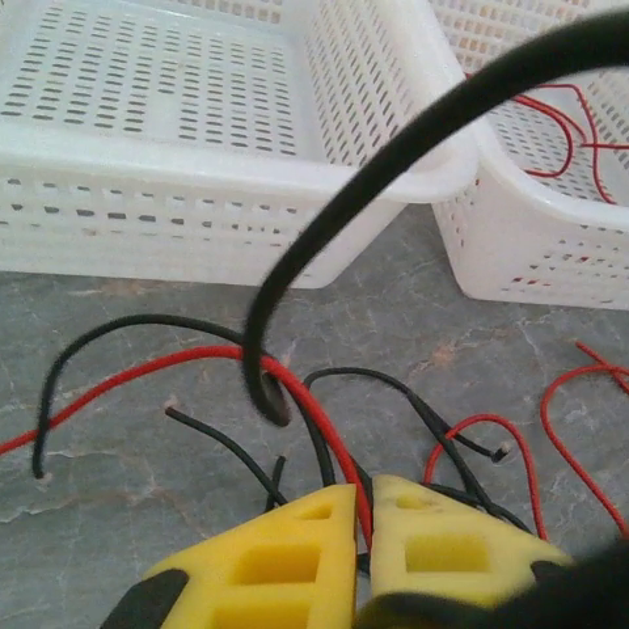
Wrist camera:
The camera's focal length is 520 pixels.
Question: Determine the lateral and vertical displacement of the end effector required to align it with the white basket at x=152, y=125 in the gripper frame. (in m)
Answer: 0.137 metres left and 0.040 metres up

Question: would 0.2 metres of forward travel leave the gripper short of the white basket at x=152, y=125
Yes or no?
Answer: yes

